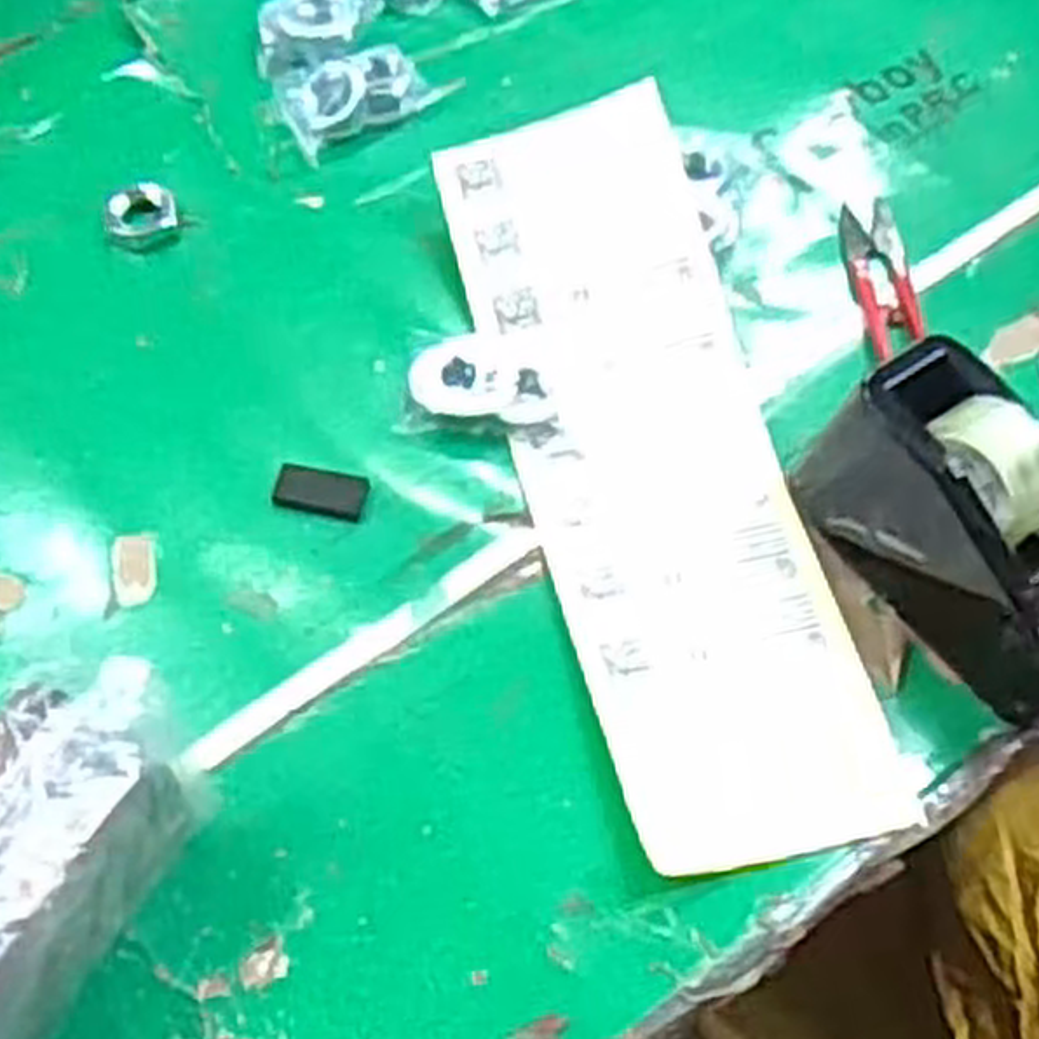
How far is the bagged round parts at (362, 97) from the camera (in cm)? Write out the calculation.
Edges: (302, 154), (449, 85)
Physical size ~ 6.8 cm
Size in the image = sqrt((449 - 302)**2 + (154 - 85)**2) = 162 px
Focal length ~ 1370 px
Distance from the camera = focal length * physical size / size in the image = 1370 * 6.8 / 162 = 57.5 cm
